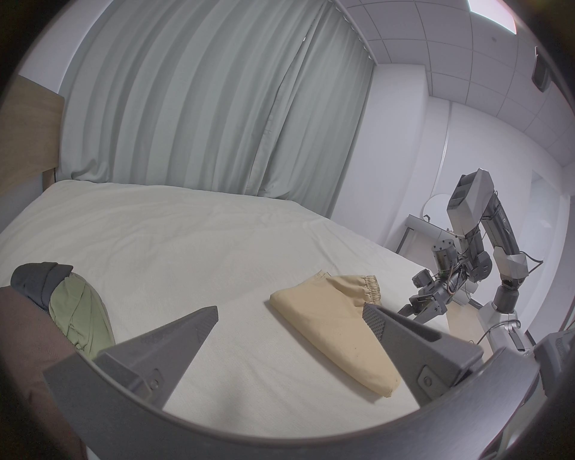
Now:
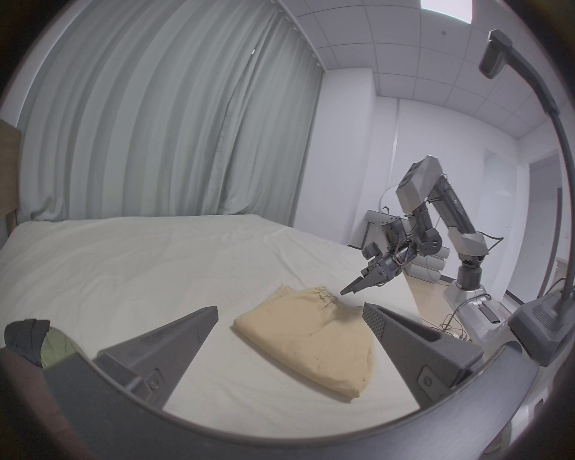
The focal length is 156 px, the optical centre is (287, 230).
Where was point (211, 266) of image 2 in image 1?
[250, 240]
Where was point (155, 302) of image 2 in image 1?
[191, 264]
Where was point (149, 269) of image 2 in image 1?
[189, 233]
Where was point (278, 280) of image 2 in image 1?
[316, 265]
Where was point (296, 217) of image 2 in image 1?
[334, 211]
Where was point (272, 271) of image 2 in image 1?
[310, 256]
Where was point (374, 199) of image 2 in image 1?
[417, 205]
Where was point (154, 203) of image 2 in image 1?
[198, 177]
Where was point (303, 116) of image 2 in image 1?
[352, 108]
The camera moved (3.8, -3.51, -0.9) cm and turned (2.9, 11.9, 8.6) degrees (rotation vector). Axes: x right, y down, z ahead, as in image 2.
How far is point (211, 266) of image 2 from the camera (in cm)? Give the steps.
Same point in image 1: (250, 240)
Lens distortion: too large to triangulate
Depth ≈ 47.1 cm
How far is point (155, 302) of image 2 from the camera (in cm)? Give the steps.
Same point in image 1: (191, 264)
Lens distortion: too large to triangulate
Depth ≈ 25.8 cm
